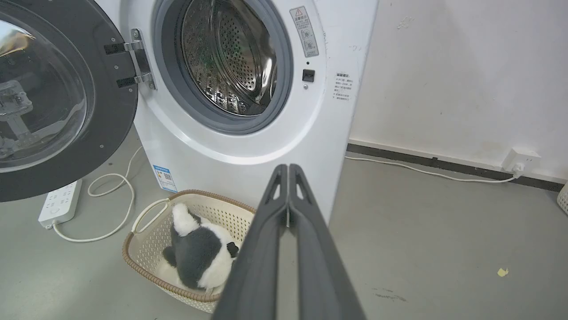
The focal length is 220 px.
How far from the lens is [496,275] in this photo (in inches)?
22.17

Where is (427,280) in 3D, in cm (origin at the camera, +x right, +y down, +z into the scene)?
(38.4, 33.0, 56.3)

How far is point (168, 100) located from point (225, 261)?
16.79 inches

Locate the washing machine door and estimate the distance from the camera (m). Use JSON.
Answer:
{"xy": [110, 97], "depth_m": 0.483}

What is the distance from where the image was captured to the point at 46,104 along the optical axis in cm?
36.3

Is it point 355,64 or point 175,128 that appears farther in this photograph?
point 175,128

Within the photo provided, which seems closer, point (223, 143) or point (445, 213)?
point (223, 143)

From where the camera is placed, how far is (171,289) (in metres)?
0.398

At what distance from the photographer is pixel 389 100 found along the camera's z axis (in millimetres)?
860

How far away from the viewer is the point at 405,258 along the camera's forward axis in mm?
615

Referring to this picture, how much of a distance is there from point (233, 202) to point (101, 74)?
1.351ft

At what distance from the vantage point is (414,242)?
2.155 feet

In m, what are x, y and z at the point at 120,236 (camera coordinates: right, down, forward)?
(-0.495, 0.245, 0.651)

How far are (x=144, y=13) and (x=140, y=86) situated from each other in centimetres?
17.2

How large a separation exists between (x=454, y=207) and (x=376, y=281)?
0.446 meters

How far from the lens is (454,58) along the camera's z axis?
72.2cm

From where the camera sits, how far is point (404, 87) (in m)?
0.819

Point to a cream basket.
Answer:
[141, 222]

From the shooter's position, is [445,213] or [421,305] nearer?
[421,305]
